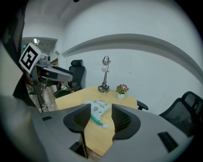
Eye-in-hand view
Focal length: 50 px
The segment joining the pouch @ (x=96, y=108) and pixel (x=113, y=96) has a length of 0.296 m.
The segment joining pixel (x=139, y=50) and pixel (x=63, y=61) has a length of 2.446 m.
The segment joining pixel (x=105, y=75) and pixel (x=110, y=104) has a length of 0.316 m.
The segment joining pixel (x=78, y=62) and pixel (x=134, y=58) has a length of 1.117 m.
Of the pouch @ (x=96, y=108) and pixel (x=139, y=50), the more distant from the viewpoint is pixel (x=139, y=50).
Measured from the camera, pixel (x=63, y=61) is 1.621 m away.
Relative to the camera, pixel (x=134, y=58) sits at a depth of 0.566 m.
